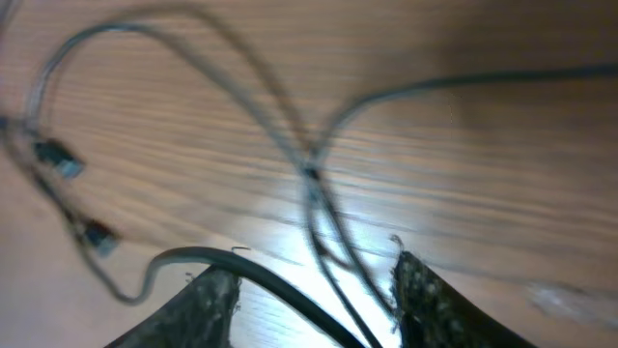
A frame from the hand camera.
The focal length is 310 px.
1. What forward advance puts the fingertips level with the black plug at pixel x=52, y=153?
Approximately 6.9 inches.
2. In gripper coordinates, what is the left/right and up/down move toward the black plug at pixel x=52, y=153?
To line the gripper up with the black plug at pixel x=52, y=153 in its own frame, it should move 8.6 inches to the left and 0.9 inches down.
